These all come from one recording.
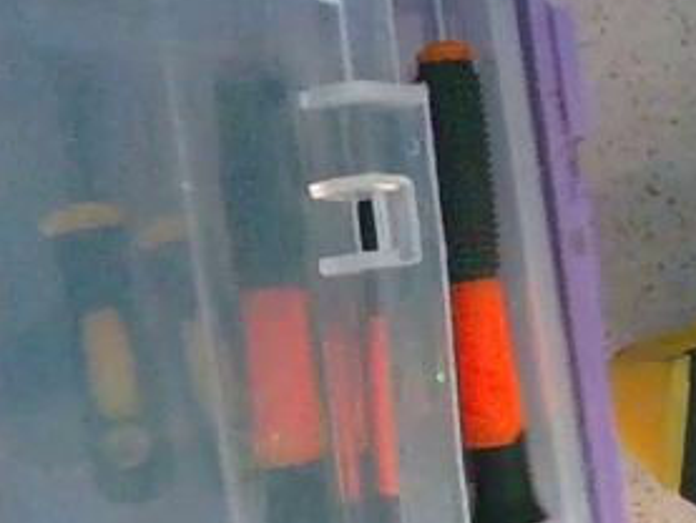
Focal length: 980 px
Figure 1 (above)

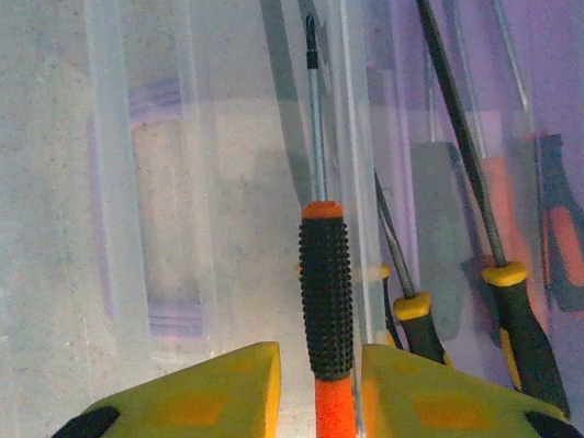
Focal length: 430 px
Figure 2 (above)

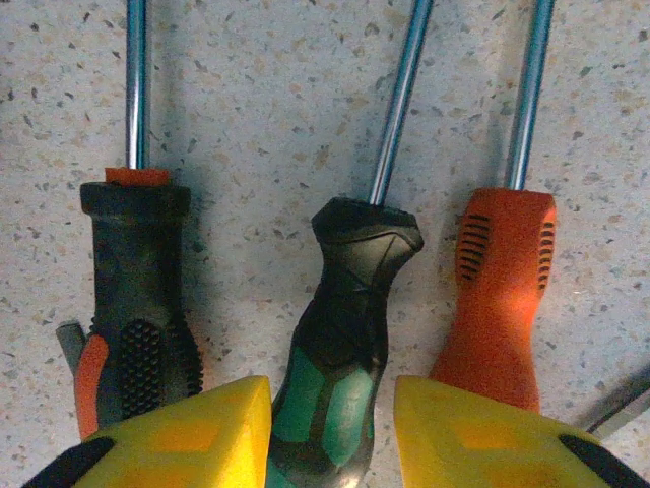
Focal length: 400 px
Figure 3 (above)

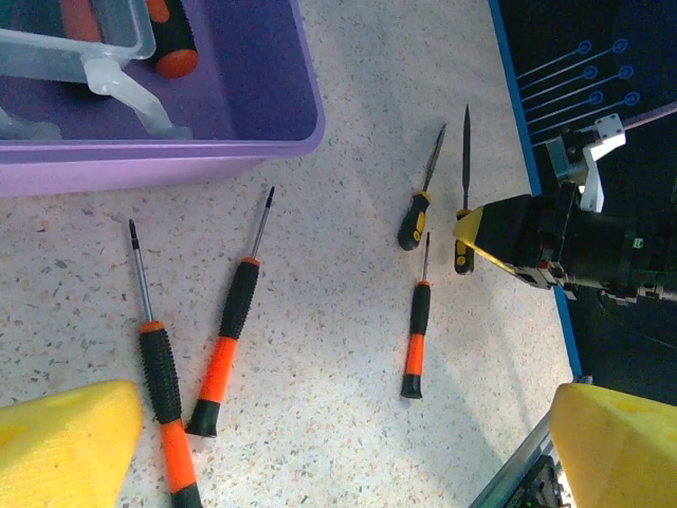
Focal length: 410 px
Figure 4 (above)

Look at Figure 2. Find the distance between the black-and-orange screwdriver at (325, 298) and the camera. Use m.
0.102
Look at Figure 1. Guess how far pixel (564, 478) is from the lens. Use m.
0.167
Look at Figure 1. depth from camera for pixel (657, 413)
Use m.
0.231
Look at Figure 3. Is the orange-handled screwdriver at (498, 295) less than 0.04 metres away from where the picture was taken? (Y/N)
N
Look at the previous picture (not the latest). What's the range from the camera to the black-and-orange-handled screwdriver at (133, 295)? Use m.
0.094
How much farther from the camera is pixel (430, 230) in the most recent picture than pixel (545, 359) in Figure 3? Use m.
0.263
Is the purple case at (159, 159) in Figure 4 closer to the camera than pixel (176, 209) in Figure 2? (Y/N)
Y
